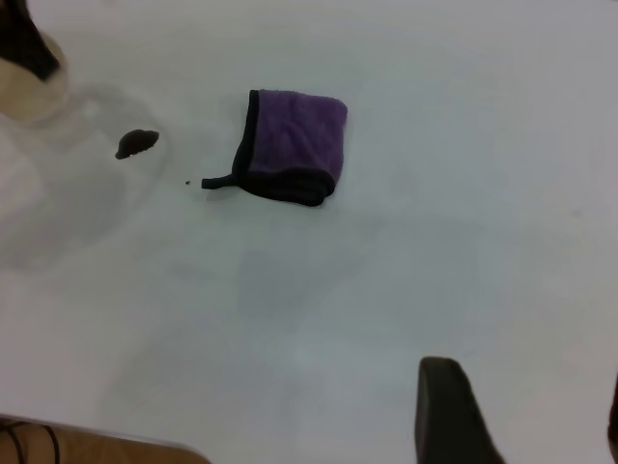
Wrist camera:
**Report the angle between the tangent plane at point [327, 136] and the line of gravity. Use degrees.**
66

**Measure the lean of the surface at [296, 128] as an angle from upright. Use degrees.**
86

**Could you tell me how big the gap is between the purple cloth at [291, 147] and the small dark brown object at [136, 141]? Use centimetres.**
8

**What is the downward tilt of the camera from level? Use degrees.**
59

